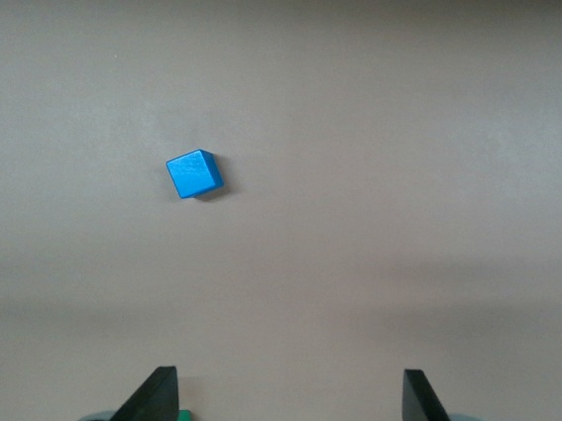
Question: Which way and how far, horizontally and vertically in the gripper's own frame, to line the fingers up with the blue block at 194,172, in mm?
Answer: Move the gripper 141 mm to the left and 105 mm up.

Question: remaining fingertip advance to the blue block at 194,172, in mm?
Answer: Approximately 327 mm.

